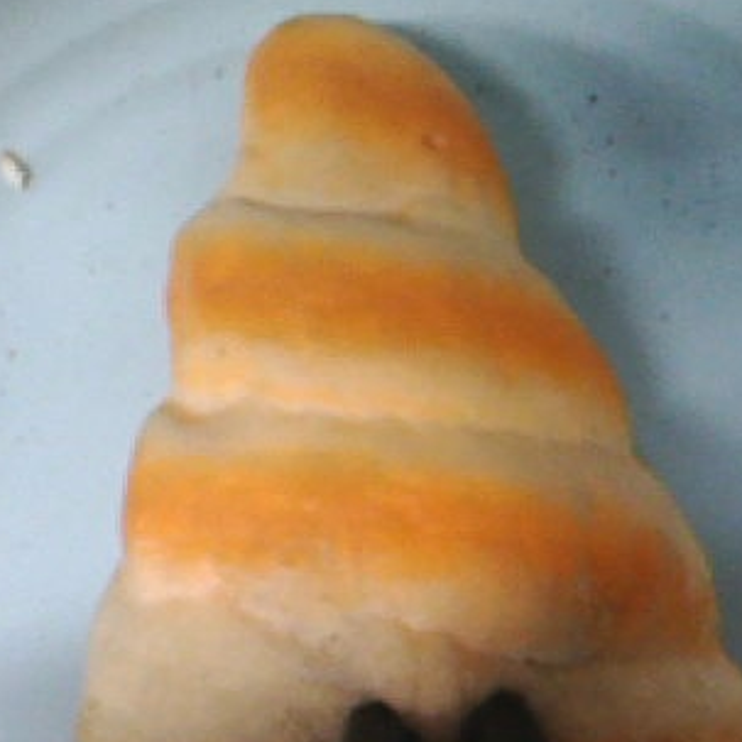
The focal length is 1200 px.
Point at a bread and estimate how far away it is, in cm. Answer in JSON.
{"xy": [388, 500], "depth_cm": 11.6}
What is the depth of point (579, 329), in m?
0.14
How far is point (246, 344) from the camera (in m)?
0.13
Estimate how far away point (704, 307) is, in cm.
16.7
